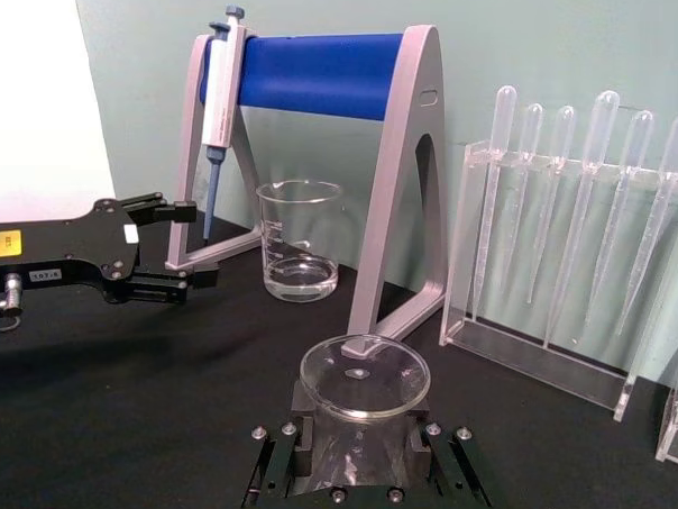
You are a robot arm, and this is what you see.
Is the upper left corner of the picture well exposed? No, it's washed-out white.
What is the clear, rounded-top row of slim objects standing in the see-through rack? They are plastic transfer pipettes.
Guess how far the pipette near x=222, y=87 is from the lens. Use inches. About 17.3 inches.
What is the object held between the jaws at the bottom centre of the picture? It is a clear glass beaker.
